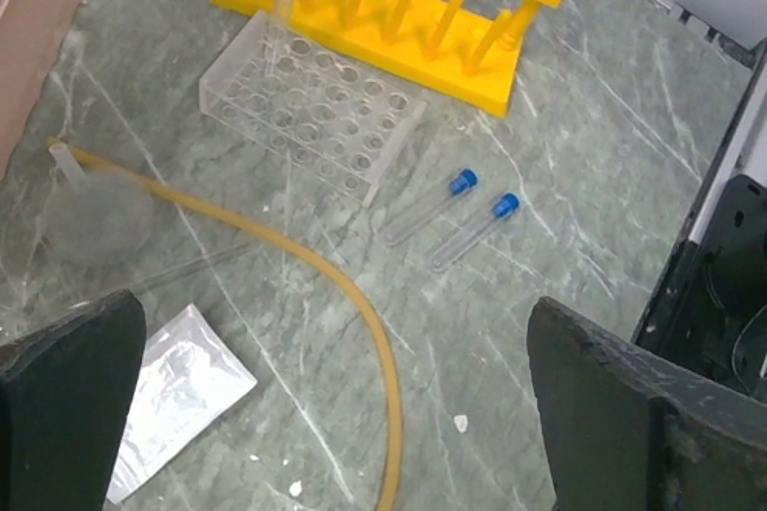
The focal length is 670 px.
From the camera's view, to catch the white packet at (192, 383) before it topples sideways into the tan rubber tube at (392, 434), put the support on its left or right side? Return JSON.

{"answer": "right"}

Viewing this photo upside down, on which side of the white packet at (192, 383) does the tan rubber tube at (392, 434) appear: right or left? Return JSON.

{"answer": "left"}

